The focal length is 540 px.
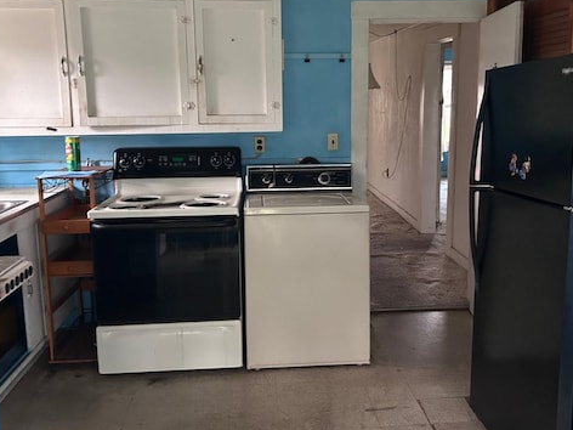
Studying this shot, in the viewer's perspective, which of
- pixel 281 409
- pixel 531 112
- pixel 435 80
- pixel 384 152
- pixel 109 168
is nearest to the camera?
pixel 531 112

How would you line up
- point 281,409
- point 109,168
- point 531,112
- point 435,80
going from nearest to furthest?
1. point 531,112
2. point 281,409
3. point 109,168
4. point 435,80

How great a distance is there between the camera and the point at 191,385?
2.84 metres

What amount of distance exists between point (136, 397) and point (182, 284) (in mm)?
588

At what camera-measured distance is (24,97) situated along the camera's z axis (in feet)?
9.84

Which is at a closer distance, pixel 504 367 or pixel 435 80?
pixel 504 367

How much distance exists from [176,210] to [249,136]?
820mm

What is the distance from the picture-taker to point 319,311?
2.89 metres

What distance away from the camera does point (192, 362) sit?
290cm

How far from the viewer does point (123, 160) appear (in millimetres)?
3234

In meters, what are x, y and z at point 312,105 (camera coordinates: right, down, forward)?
(0.17, -0.69, 3.40)

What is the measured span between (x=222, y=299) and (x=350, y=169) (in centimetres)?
110

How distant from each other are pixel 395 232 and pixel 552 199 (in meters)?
4.23

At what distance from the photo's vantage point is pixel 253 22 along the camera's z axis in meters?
2.96

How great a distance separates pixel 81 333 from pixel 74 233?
655 mm

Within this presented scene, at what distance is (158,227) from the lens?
277 centimetres

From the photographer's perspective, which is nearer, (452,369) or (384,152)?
(452,369)

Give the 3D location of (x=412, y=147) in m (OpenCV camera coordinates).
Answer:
(1.44, -0.77, 6.18)

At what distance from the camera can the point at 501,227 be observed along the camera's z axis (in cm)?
215

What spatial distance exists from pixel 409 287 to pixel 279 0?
7.83 feet

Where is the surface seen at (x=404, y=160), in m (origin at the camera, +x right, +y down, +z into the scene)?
(1.44, -0.66, 6.54)

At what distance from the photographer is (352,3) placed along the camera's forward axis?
10.8 feet

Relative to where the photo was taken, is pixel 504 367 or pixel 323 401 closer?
pixel 504 367
